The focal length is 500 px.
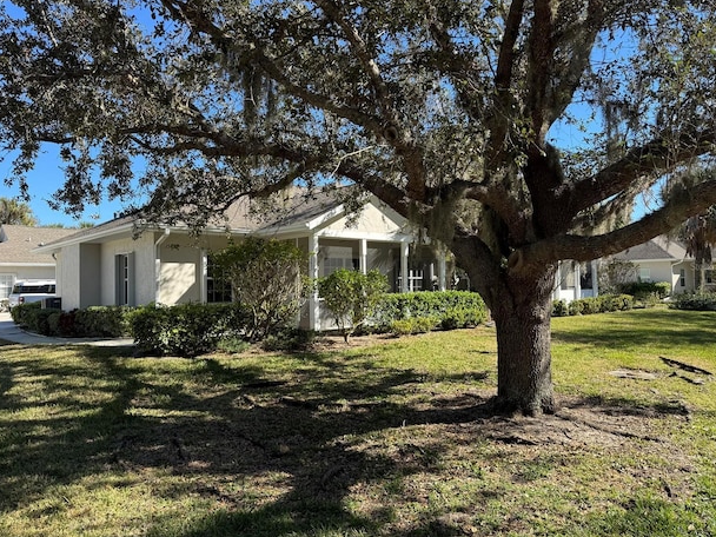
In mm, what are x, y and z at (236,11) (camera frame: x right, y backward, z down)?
(-1422, -5767, -3005)

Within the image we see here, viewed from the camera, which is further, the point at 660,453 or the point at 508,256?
the point at 508,256

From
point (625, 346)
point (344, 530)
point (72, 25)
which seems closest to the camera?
point (344, 530)

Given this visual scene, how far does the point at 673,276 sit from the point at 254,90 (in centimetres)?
3843

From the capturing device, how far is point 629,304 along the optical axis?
2282 cm

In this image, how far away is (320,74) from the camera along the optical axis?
679 cm

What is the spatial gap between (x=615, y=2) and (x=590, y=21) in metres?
0.54

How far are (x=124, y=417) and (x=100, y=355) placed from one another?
5.30 m

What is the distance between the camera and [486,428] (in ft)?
18.3

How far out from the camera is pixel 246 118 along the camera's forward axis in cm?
555

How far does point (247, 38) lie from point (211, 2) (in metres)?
0.54

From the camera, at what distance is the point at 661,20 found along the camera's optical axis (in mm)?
5771

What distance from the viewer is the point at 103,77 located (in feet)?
18.3

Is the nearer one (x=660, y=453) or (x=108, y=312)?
(x=660, y=453)

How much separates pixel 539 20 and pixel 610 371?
6260 mm

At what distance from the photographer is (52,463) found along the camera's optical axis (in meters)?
4.99

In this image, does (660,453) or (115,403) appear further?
(115,403)

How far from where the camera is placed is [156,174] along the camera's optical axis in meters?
8.34

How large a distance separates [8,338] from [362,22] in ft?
49.2

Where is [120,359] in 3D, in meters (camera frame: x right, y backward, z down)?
(-5.00, -10.46, 1.92)

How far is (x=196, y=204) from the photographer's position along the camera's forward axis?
800cm

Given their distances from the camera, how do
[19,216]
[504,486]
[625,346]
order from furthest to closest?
1. [19,216]
2. [625,346]
3. [504,486]

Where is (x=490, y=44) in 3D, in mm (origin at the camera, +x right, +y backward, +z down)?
(1552, -5784, -2627)
